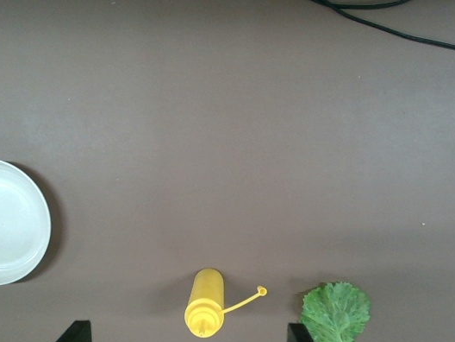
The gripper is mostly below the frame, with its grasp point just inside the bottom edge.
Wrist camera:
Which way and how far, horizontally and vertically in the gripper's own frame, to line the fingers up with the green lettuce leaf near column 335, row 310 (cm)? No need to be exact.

20 cm to the right, 14 cm down.

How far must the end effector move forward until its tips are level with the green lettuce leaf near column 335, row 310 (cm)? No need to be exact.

~34 cm.

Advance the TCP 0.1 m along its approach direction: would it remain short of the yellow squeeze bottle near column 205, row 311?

Yes.

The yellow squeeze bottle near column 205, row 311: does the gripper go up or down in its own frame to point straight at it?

Down.

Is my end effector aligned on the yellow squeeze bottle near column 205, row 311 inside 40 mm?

No.

